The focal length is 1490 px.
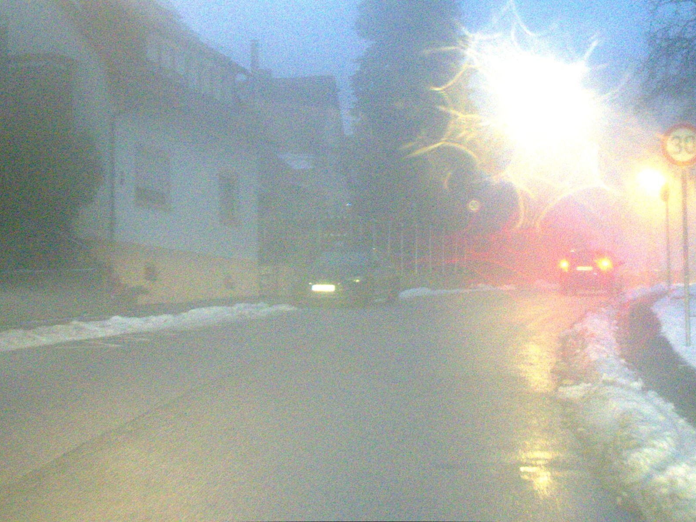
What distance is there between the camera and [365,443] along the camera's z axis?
36.8 feet

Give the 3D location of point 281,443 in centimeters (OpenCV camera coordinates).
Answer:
(-50, 135, 1115)

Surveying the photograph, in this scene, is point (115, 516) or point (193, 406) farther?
point (193, 406)

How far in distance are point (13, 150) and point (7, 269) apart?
8.59ft

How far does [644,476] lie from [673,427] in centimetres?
233

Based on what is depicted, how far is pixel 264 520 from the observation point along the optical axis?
8.23 metres

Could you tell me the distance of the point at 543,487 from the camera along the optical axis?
926 cm

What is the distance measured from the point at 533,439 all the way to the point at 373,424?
1523 millimetres

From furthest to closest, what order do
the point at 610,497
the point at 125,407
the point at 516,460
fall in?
the point at 125,407, the point at 516,460, the point at 610,497

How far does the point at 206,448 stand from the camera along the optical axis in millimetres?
10886

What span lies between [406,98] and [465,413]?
49157 millimetres

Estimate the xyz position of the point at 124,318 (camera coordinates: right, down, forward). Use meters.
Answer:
(-3.73, 0.96, 24.96)

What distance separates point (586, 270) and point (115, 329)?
25.5 m

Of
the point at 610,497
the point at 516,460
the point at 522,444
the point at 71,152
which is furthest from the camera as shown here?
the point at 71,152

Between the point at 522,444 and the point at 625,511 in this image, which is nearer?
the point at 625,511

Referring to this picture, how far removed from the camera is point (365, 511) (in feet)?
27.9

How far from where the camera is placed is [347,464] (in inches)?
397

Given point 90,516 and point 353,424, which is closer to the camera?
point 90,516

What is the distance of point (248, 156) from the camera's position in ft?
130

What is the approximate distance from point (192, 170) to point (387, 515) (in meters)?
27.8

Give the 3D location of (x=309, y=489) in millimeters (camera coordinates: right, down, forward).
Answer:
(-230, 1371, 9013)

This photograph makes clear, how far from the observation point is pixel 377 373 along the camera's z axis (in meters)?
16.9

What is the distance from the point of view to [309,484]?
30.9 feet
